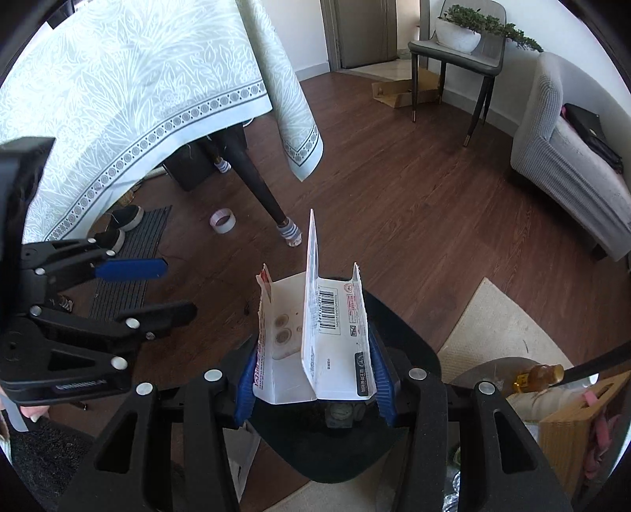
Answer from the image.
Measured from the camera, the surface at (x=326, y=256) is 65.8cm away.
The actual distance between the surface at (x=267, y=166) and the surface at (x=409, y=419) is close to 97.3cm.
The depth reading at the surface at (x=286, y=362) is 9.8cm.
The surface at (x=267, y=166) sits 89.9cm from the camera.
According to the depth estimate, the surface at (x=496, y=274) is 55.5cm from the camera.
